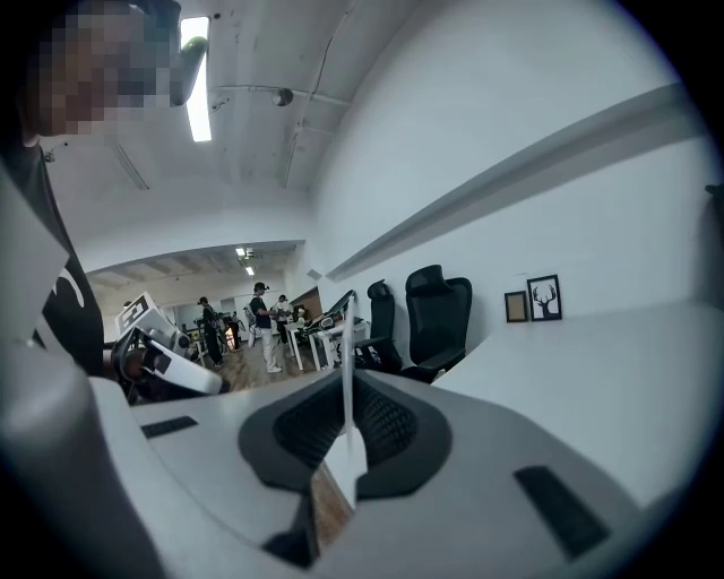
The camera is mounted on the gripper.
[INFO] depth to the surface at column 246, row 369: 283.7 cm
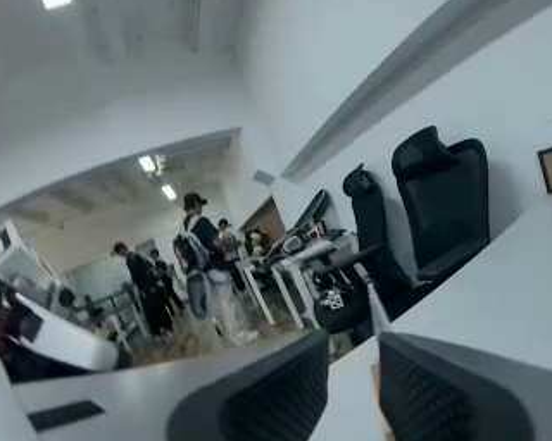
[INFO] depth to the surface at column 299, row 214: 254.0 cm
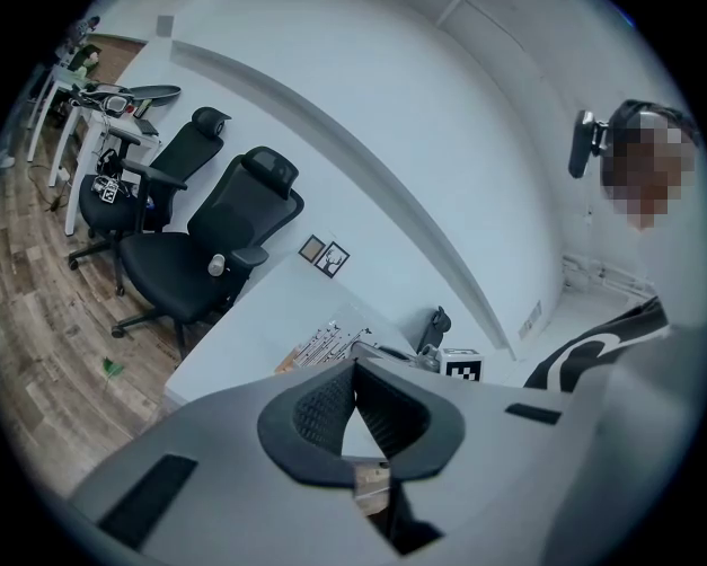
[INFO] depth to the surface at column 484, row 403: 5.1 cm
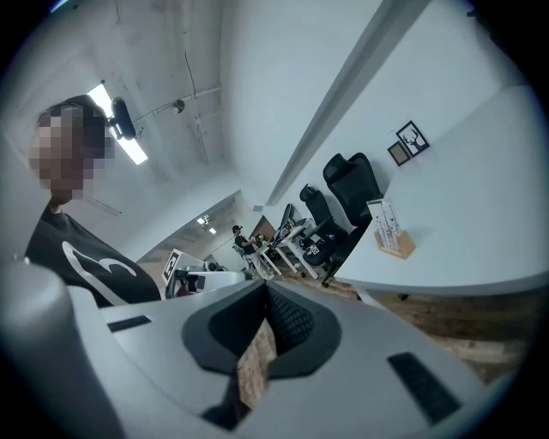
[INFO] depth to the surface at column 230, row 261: 462.7 cm
